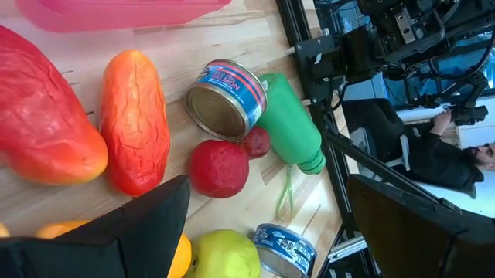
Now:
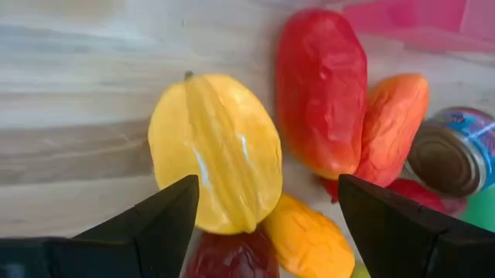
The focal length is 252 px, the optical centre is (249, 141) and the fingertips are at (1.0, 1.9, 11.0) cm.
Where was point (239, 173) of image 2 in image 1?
out of view
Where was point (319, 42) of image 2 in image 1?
out of view
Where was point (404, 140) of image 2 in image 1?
[150, 110]
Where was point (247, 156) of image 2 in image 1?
out of view
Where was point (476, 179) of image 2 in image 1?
[240, 116]
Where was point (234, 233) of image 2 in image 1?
out of view
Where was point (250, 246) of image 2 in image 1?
out of view
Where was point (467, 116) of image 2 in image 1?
[211, 69]
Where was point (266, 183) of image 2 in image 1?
out of view
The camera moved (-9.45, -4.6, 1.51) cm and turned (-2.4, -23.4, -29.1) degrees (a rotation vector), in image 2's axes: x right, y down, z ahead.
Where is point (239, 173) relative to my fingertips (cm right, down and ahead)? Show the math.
In image 1: out of view, so can't triangulate
Depth by eye ≈ 13.9 cm
Right of the camera = (x - centre x) * depth / focal length = (239 - 249) * 13.9 / 252 = -0.6 cm
Down from the camera = (y - centre y) * depth / focal length = (173 - 141) * 13.9 / 252 = 1.8 cm
From the fingertips = (right, down, depth) - fingertips = (-0.6, 1.8, 13.9) - (1.0, 1.9, 11.0) = (-1.6, -0.1, 2.9) cm
Is that point where the fingertips would close? no
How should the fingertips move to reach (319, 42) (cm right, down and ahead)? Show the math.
In image 1: out of view, so can't triangulate
Depth by eye ≈ 15.4 cm
Right of the camera ≈ 4.3 cm
Down from the camera ≈ -6.2 cm
From the fingertips = (right, down, depth) - fingertips = (4.3, -6.2, 15.4) - (1.0, 1.9, 11.0) = (3.3, -8.1, 4.4) cm
Is that point where the fingertips would close? no
